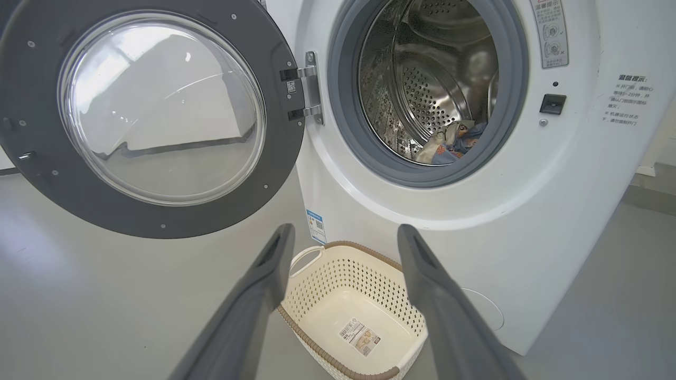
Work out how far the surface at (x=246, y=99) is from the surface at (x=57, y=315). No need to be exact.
approximately 779 mm

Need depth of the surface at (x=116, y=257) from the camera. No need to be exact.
approximately 811 mm

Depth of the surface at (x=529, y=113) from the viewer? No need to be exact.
approximately 293 mm

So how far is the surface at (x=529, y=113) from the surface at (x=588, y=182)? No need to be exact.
approximately 97 mm

